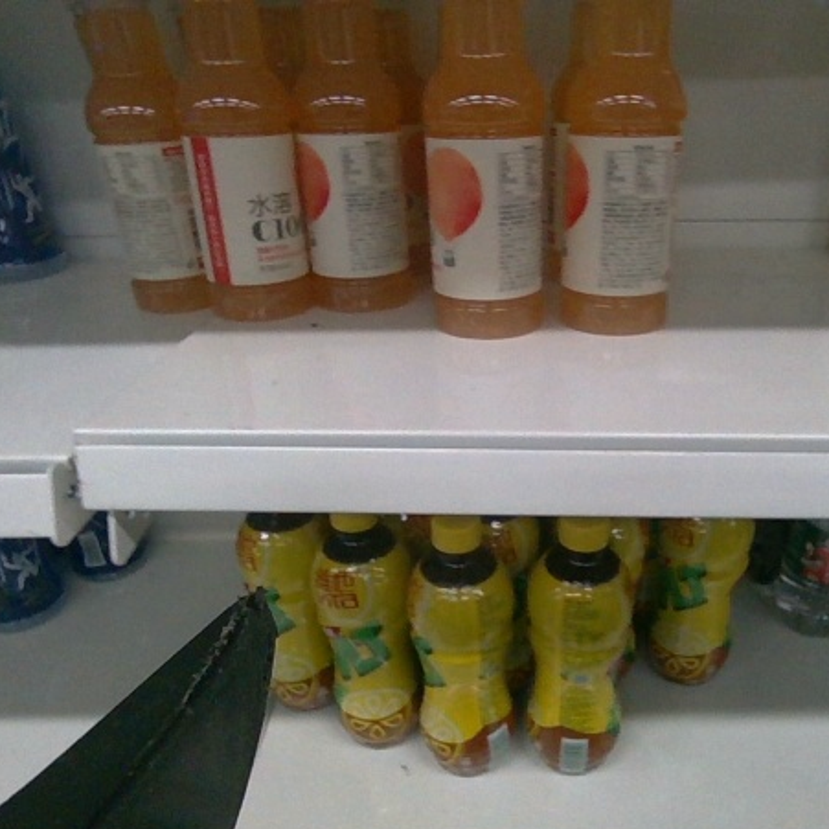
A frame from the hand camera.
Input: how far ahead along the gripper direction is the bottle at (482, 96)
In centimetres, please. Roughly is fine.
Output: 32
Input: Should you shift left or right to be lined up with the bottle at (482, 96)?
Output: left
